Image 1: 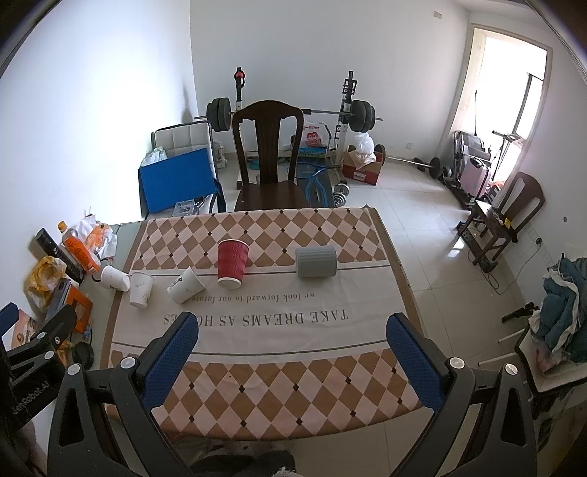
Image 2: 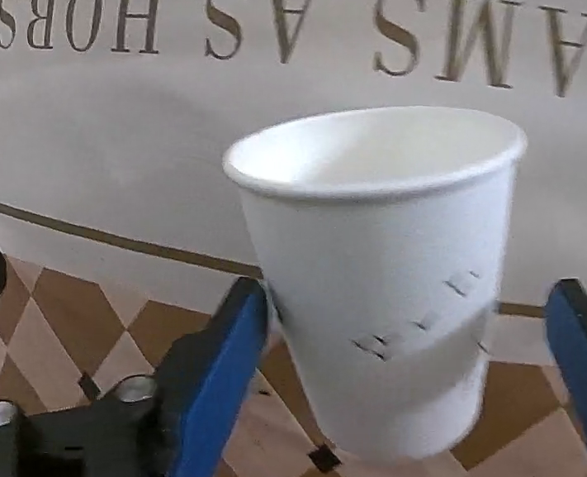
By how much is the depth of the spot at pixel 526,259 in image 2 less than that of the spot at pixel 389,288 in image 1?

452 mm

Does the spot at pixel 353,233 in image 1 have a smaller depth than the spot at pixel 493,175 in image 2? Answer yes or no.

No

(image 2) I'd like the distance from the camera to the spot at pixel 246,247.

188 mm

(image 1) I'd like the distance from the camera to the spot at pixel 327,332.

531 mm

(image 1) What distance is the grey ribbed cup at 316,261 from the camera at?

575 mm

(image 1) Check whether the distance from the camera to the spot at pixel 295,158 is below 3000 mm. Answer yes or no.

Yes

